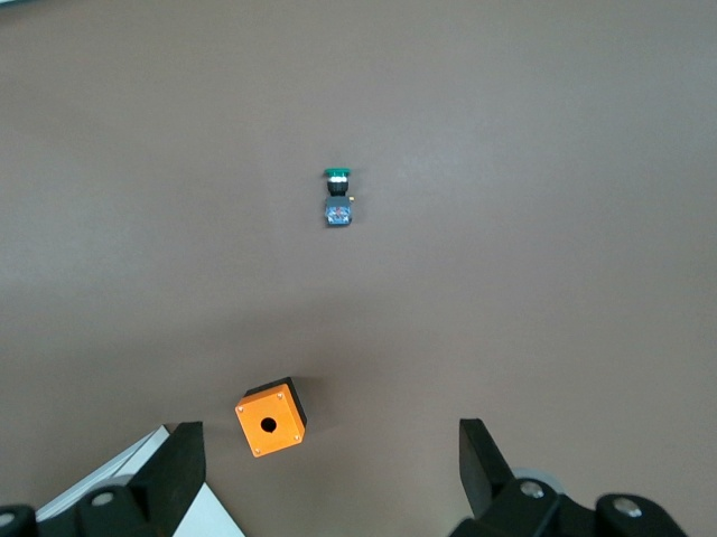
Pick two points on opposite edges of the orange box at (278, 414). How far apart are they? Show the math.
Actual size ≈ 8.4 cm
Edges: (243, 428), (300, 407)
Apparent size = √((300 - 243)² + (428 - 407)²) = 61 px
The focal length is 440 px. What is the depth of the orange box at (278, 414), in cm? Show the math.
Distance from the camera = focal length × actual size / apparent size = 440 × 8.4 / 61 = 60.6 cm
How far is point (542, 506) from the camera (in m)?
0.10
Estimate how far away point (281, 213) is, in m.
0.63
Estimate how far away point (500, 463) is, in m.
0.12
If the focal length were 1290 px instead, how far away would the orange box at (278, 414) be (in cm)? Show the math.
Distance from the camera = focal length × actual size / apparent size = 1290 × 8.4 / 61 = 177.6 cm
